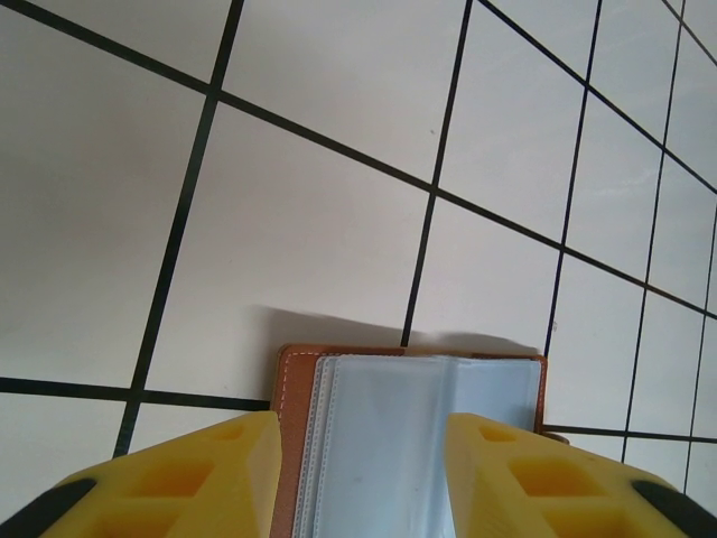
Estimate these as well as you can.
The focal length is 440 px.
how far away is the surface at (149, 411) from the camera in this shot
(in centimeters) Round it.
About 14 centimeters from the camera.
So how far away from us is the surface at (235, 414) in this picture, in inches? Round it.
It's 6 inches away.
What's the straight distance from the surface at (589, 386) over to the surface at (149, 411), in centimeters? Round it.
Approximately 24 centimeters.
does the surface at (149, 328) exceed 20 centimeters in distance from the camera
No
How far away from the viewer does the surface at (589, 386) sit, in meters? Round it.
The depth is 0.27 meters.
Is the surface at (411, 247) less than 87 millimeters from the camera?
No
